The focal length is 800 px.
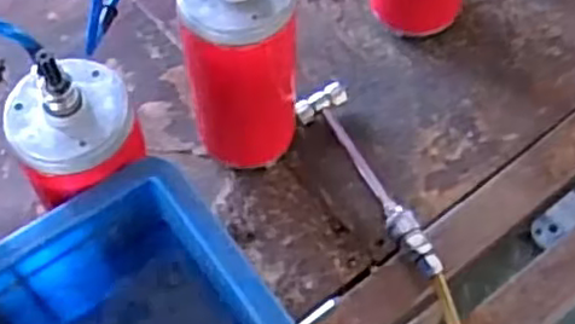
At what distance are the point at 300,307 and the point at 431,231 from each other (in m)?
0.116

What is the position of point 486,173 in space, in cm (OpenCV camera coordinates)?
(15.1, 0.9, 62.5)

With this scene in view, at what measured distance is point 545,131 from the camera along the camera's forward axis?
63.7 centimetres

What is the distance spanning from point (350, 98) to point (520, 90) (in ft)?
0.439

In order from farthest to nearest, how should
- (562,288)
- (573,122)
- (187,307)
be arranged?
(573,122), (562,288), (187,307)

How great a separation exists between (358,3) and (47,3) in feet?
0.911

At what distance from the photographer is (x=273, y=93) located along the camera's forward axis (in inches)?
22.08

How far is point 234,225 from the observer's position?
601 millimetres

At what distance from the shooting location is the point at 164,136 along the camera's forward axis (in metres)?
0.638

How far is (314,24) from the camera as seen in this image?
695 millimetres

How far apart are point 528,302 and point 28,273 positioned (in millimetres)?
338

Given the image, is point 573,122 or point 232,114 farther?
point 573,122

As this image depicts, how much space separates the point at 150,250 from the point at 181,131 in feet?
0.509

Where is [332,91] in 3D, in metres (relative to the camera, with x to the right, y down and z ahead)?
(0.036, -0.056, 0.637)

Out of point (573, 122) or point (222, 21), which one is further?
point (573, 122)

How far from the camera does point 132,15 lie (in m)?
0.691

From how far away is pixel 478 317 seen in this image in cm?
56.8

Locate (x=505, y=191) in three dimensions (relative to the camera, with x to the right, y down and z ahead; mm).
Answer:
(164, 22, 620)

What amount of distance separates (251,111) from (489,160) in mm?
193

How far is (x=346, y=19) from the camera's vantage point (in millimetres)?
699

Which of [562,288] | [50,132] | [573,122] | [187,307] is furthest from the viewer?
[573,122]

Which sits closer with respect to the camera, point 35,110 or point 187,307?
point 35,110

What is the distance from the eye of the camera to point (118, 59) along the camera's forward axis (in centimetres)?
67.1
